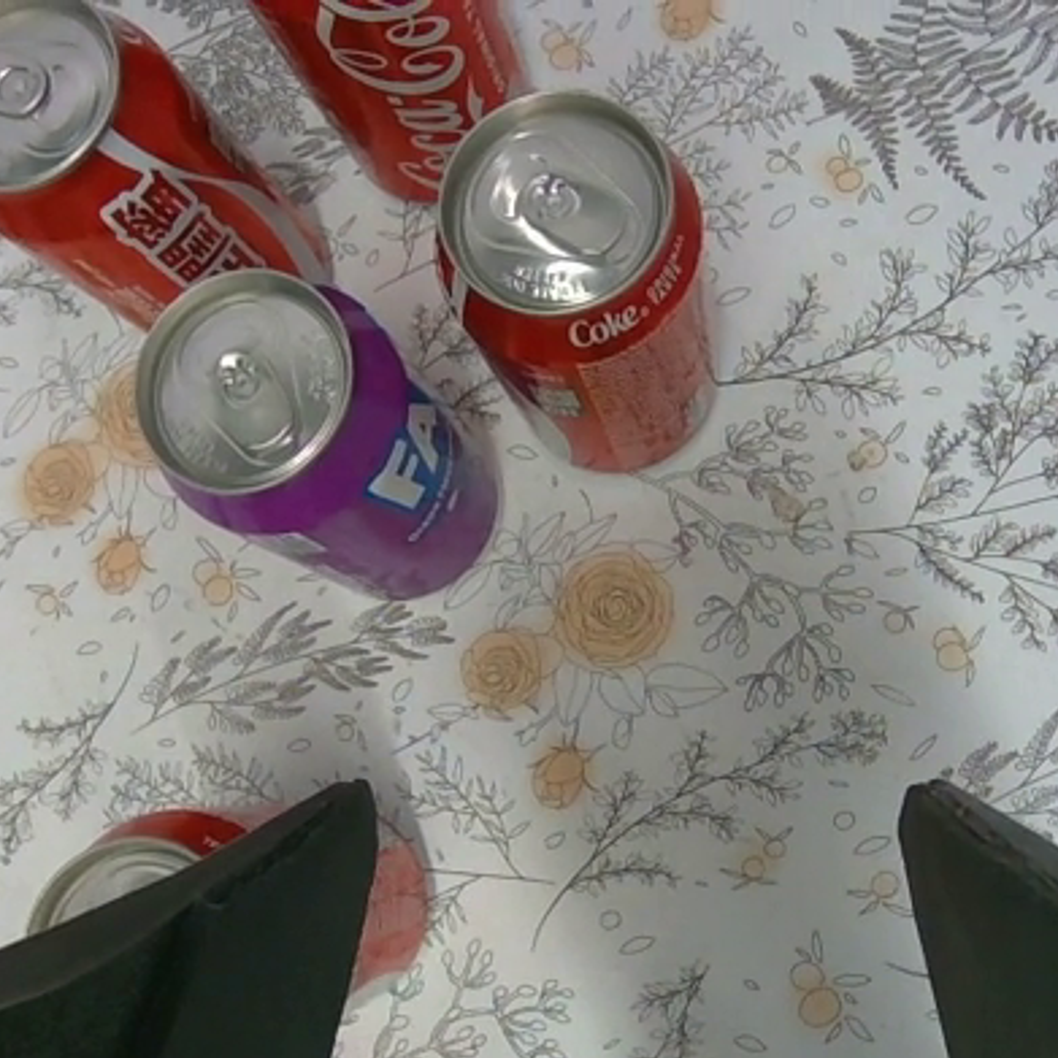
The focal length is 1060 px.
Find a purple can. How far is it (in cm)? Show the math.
Position in the image: (288, 420)
Edge pixels: (268, 544), (373, 321)
Span in the image = √((373 - 268)² + (544 - 321)²) = 246 px
True span ≈ 5.9 cm
Depth = focal length × true span / span in the image = 1060 × 5.9 / 246 = 25.4 cm
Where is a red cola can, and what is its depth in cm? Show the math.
Position in the image: (569, 258)
Edge pixels: (443, 290), (703, 274)
Span in the image = √((703 - 443)² + (290 - 274)²) = 260 px
True span ≈ 6.1 cm
Depth = focal length × true span / span in the image = 1060 × 6.1 / 260 = 24.9 cm
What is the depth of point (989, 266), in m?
0.342
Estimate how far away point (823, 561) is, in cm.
33.8
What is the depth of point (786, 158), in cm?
35.4
